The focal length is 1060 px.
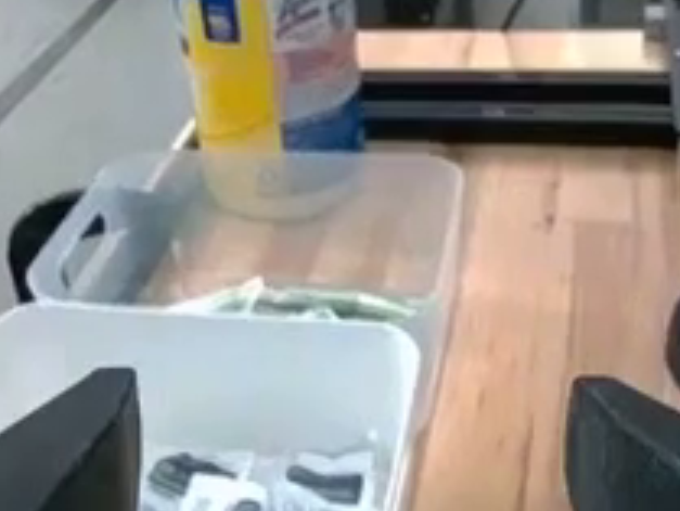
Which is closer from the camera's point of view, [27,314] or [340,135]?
[27,314]

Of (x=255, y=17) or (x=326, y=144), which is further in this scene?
(x=326, y=144)

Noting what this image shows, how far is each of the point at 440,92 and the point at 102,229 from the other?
29.2 cm

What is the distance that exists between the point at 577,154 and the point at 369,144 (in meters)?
0.140

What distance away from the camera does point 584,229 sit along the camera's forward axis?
2.049 feet

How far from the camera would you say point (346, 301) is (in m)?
0.570

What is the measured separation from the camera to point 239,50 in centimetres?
59.1

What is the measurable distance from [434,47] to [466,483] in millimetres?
451

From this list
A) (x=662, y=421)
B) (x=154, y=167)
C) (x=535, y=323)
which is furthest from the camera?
(x=154, y=167)

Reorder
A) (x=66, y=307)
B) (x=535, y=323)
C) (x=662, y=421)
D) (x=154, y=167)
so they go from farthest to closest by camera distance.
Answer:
1. (x=154, y=167)
2. (x=535, y=323)
3. (x=66, y=307)
4. (x=662, y=421)

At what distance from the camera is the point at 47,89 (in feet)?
9.333

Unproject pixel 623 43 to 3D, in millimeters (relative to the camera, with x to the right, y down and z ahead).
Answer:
(210, -158, 799)

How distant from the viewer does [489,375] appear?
528 millimetres

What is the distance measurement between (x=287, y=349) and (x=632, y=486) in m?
0.362

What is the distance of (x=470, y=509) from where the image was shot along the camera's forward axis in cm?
46.0

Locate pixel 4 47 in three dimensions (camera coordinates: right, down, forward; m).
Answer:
(-1.011, -0.627, 3.116)

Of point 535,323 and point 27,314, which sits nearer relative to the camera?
point 27,314

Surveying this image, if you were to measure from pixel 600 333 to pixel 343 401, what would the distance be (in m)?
0.160

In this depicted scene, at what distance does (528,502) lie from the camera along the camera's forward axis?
0.459 meters

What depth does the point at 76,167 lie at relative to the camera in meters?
2.463

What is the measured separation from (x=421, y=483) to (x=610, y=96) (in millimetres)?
361

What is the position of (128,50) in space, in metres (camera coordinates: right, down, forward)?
(-0.610, -0.588, 2.994)

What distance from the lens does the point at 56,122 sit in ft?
8.754
